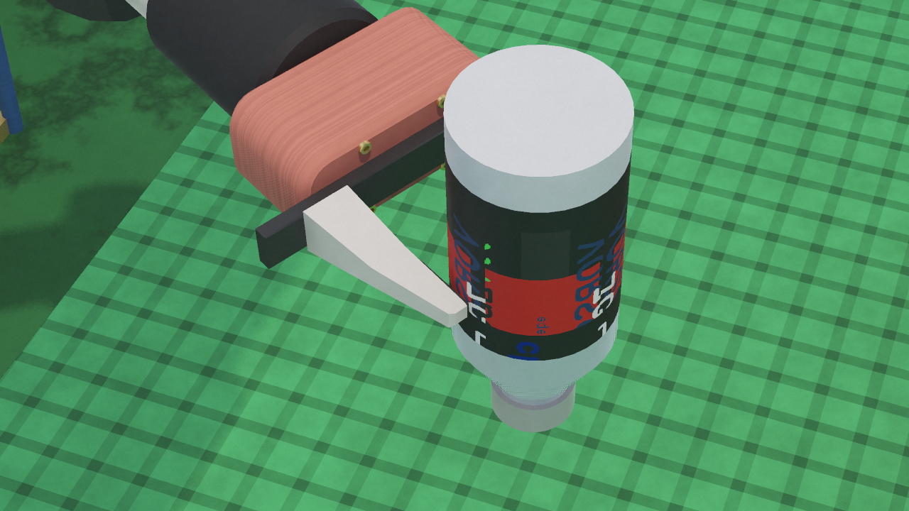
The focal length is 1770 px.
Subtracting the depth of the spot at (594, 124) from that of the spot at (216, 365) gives 1.56 m.
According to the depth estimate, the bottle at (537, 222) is 0.52 m from the camera.
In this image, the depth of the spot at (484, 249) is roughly 0.54 m.
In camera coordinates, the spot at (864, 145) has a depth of 2.35 m.
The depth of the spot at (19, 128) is 1.09 m.
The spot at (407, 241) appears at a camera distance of 2.22 m.
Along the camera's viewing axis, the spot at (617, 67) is 2.46 m out.
